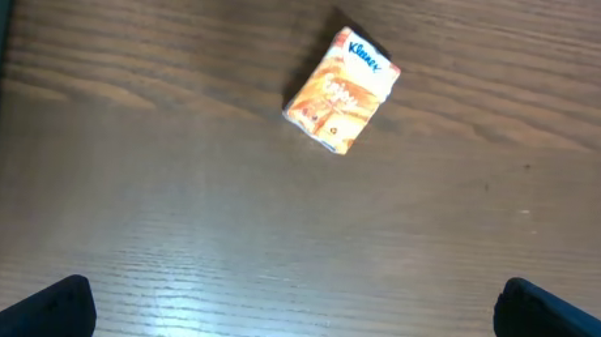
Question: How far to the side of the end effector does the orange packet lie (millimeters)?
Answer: right 34 mm

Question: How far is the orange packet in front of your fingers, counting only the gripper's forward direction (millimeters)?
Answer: 207 mm

